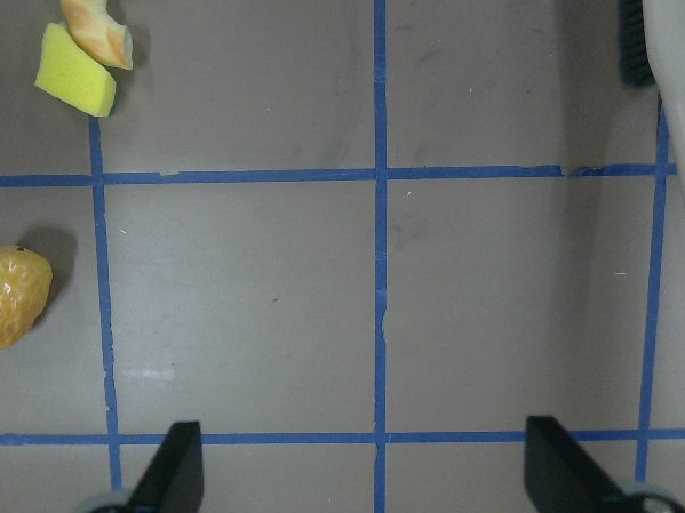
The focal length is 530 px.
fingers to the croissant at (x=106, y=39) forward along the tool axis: 27.5 cm.
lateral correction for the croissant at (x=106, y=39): Left.
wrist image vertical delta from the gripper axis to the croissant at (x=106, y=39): Up: 19.1 cm.
